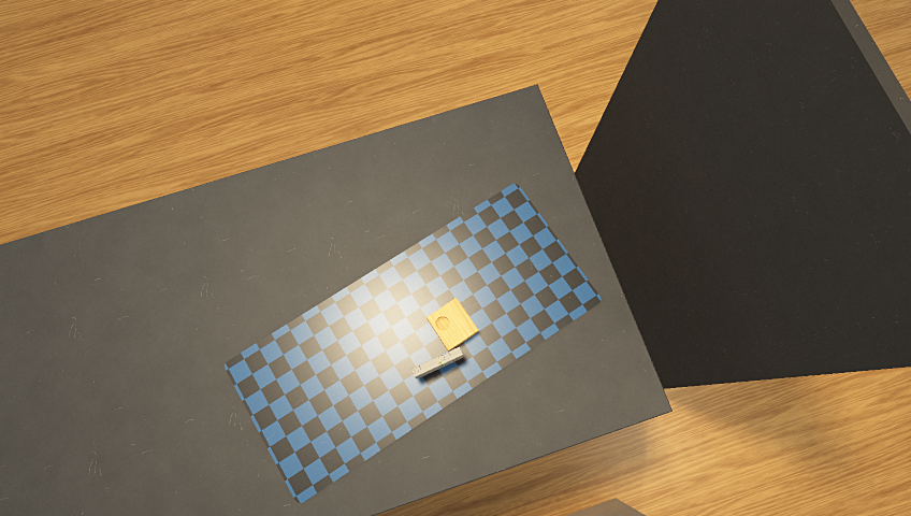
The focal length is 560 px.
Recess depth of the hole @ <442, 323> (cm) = 1
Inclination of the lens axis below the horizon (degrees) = 75
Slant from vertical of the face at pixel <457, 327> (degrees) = 90
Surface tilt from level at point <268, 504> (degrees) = 0
